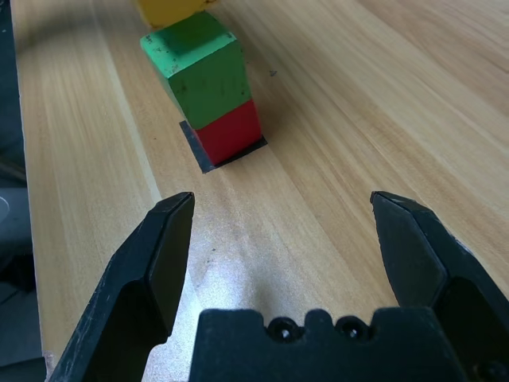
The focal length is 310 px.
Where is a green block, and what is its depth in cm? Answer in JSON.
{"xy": [196, 59], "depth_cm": 14.6}
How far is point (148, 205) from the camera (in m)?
0.205
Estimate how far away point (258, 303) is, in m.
0.163
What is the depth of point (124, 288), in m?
0.077
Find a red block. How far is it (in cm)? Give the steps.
Location: (234, 131)
Edge pixels: (204, 148), (258, 119)
Span in the image = √((258 − 204)² + (148 − 119)²) = 61 px
Physical span ≈ 3.9 cm
Distance = focal length × physical span ÷ span in the image = 310 × 3.9 ÷ 61 = 19.8 cm
